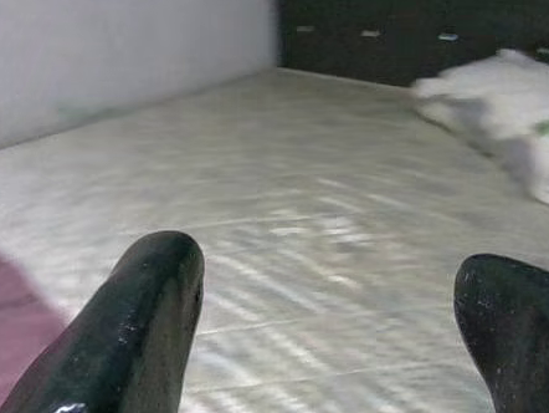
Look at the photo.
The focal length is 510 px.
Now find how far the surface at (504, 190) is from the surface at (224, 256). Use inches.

21.4

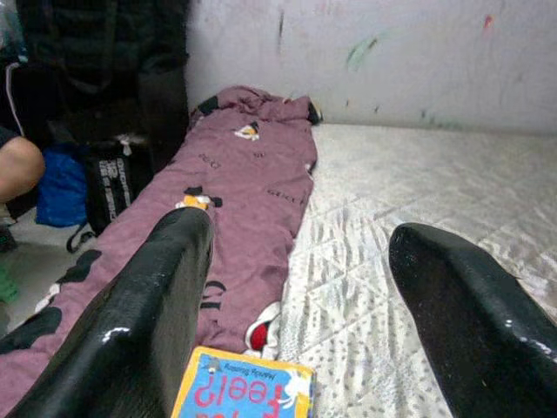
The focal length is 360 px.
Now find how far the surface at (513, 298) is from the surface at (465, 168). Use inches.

43.5

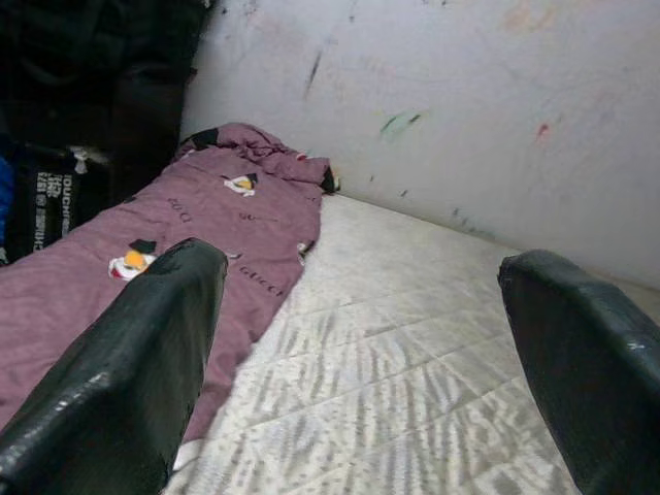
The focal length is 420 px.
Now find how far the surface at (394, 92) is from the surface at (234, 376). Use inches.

38.4

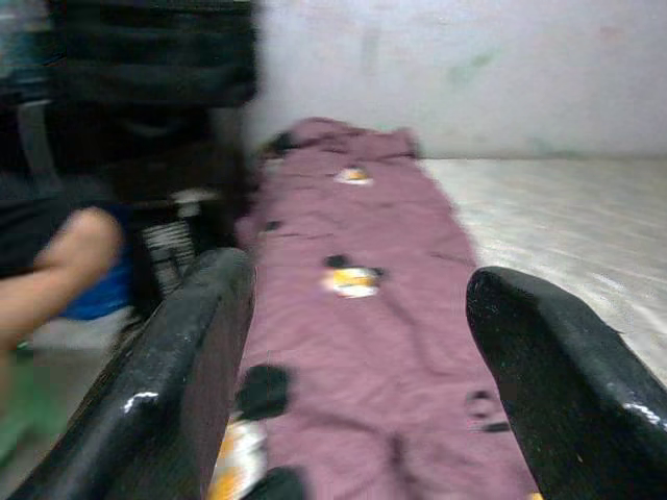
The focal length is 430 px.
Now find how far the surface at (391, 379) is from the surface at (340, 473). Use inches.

5.7

